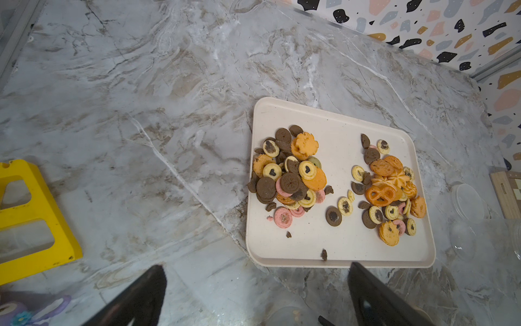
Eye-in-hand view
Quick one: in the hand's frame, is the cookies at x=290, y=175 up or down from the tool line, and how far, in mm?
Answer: down by 45 mm
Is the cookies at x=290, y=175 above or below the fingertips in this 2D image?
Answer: above
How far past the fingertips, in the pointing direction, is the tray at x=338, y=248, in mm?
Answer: 157 mm
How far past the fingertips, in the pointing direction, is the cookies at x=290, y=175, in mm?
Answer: 184 mm
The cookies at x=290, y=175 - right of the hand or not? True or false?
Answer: true
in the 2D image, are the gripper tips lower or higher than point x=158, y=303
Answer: higher
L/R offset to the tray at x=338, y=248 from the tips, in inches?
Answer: right by 5.4 in
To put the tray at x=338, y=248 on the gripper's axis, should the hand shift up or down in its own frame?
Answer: down
